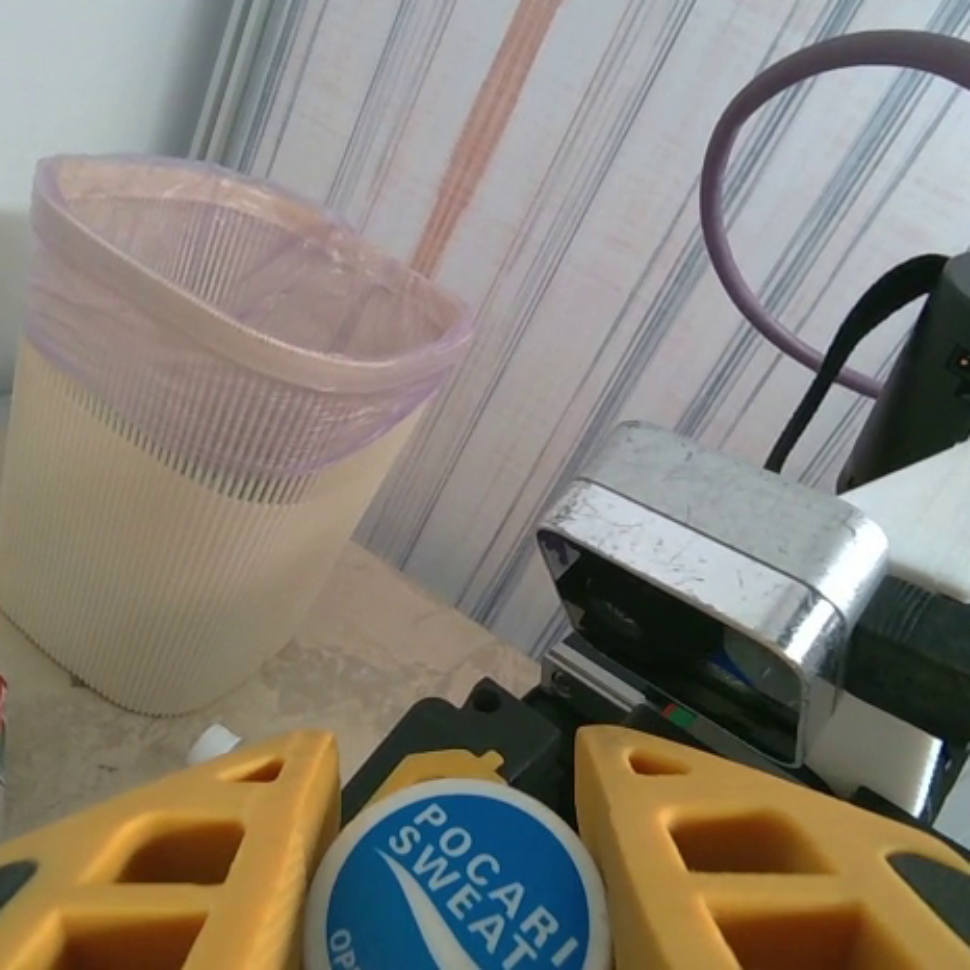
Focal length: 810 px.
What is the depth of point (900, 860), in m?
0.061
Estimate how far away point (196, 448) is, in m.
0.441
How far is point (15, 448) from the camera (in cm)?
51.7
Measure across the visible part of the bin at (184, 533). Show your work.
True size ≈ 37.3 cm
Opposite edges: (25, 633), (289, 197)
Size in pixels = √((289 - 25)² + (633 - 197)²) = 510 px
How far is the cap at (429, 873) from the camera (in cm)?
7.4
